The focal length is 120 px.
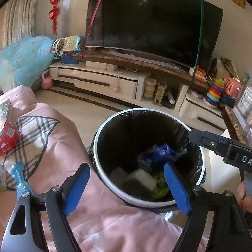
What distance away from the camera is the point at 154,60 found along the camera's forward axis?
0.863 m

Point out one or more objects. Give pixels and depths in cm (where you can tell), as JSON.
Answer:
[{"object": "blue wrapper", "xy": [156, 157]}, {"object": "white cabinet", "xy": [96, 79], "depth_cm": 100.8}, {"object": "red packet", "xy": [7, 139]}, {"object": "white trash bin", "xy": [97, 166], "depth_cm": 15.2}, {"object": "TV", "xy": [152, 29]}, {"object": "pink-covered sofa", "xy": [63, 151], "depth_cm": 18.0}]

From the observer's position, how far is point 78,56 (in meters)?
0.926

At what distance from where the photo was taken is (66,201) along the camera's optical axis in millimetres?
57

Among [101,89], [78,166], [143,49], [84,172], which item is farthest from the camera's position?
[101,89]

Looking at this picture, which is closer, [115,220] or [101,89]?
[115,220]

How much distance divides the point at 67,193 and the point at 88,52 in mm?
1239

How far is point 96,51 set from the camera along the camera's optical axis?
1003 mm

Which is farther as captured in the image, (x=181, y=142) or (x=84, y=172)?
(x=181, y=142)

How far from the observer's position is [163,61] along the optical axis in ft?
2.879

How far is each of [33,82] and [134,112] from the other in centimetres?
147.8

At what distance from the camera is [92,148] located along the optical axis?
185mm

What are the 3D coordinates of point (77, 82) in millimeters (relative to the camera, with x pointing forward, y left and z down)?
(1116, 505, -456)

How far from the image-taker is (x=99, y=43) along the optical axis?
0.987 meters

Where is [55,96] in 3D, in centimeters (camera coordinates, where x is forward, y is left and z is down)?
(115.5, 79.6, -34.4)

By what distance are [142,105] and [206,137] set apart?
905 mm

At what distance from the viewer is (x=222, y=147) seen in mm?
97

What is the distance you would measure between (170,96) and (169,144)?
2.959 ft
